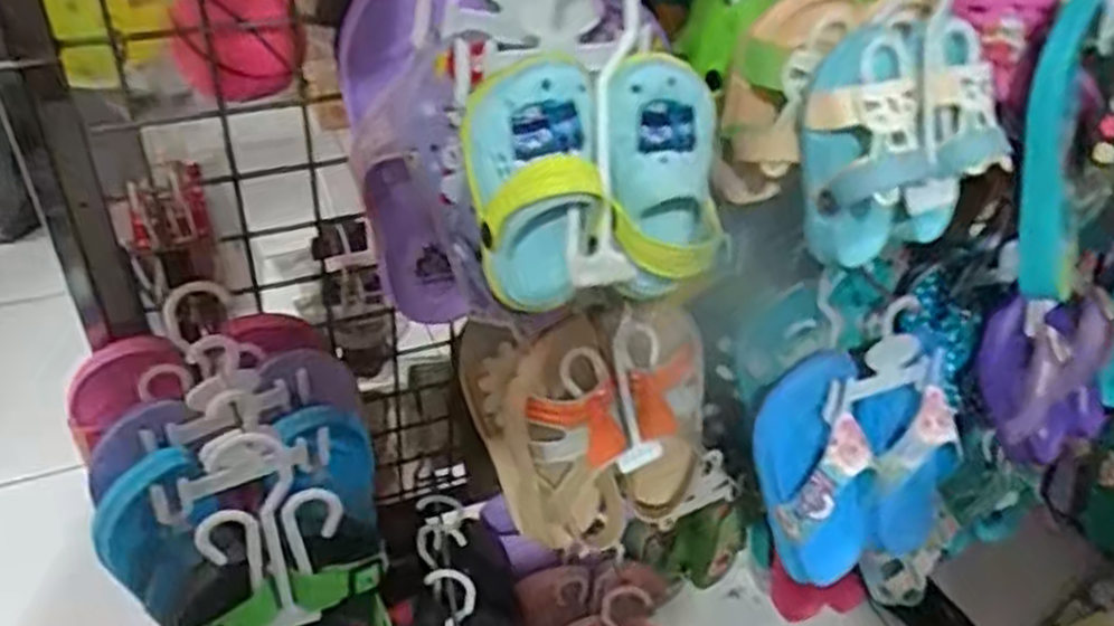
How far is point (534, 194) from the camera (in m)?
0.403
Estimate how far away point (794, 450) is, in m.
0.643
